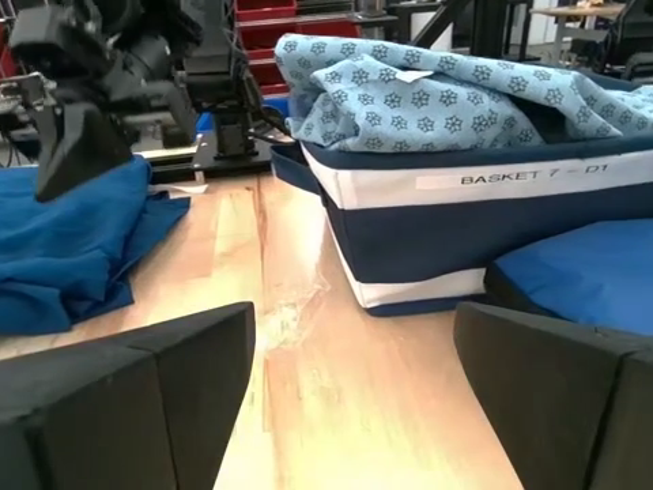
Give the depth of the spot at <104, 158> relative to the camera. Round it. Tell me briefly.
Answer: The spot at <104, 158> sits 0.36 meters from the camera.
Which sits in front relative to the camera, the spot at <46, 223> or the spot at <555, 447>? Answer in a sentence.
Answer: Weighing the spot at <46, 223> against the spot at <555, 447> for camera distance, the nearer is the spot at <555, 447>.
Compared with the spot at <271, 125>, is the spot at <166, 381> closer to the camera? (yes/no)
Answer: Yes
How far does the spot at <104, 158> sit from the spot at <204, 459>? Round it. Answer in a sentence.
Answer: The segment joining the spot at <204, 459> and the spot at <104, 158> has a length of 0.34 meters.
